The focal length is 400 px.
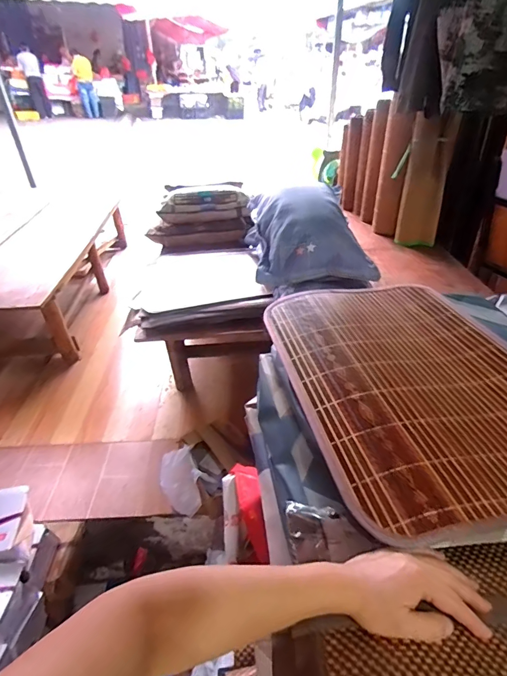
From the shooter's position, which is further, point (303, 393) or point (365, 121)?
point (365, 121)

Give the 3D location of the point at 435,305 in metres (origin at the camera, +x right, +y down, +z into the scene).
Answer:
(0.396, -0.072, 0.861)

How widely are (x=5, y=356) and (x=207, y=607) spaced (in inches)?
78.53

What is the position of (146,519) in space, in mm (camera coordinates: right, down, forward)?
(-346, 589, 1281)

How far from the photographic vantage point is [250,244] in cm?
188.6

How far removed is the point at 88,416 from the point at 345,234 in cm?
122.7

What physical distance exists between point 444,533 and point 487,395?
285 mm

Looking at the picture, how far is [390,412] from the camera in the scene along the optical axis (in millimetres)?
582

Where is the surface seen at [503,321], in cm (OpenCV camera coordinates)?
(49.7, -3.2, 78.6)

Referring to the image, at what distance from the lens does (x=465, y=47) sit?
1.064 metres

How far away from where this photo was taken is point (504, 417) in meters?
0.587

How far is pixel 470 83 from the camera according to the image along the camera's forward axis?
3.857ft

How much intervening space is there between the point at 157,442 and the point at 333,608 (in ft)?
3.904

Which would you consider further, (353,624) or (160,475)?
(160,475)

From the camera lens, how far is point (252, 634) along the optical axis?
365 millimetres

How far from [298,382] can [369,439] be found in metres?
0.177

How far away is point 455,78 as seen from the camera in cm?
105.0

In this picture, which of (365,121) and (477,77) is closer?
(477,77)

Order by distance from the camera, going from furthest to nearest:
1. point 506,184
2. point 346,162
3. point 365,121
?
point 346,162
point 365,121
point 506,184

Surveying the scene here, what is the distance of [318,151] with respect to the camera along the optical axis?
2.600m

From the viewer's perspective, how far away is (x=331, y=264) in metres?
1.263

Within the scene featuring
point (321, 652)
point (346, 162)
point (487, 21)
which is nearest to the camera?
point (321, 652)

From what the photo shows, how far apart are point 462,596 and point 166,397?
1.486 metres
